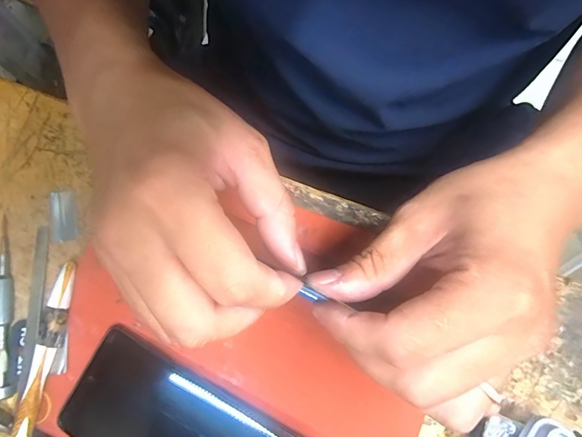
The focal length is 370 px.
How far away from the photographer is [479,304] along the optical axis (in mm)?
147

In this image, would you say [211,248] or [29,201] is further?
[29,201]

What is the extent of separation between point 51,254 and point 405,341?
0.809 feet

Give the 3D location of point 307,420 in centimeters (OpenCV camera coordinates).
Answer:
(1.0, 13.1, 24.2)

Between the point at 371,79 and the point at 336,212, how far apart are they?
106mm

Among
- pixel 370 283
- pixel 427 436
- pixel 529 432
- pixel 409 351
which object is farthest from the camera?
pixel 427 436

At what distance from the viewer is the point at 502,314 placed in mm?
146

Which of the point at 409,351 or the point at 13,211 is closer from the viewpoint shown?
the point at 409,351

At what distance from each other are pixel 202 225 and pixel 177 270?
2.6cm

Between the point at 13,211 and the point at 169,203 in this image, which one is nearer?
the point at 169,203

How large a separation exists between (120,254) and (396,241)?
0.410ft

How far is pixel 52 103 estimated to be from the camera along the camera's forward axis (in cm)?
27.4

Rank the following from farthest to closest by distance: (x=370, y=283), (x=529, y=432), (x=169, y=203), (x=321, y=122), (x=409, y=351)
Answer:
(x=321, y=122) > (x=529, y=432) > (x=370, y=283) > (x=409, y=351) > (x=169, y=203)

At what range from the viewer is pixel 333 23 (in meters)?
0.258

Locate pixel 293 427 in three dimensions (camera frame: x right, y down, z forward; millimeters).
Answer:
(1, 135, 240)

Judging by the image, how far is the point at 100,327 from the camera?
9.64 inches

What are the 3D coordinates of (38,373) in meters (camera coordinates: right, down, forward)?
(-0.163, 0.100, 0.223)

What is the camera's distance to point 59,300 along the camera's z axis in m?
0.234

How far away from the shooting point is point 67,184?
0.266 meters

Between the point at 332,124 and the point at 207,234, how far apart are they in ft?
0.777

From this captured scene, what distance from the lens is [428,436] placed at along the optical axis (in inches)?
9.82

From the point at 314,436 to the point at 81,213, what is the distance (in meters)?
0.224

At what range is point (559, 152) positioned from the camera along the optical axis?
0.624 feet
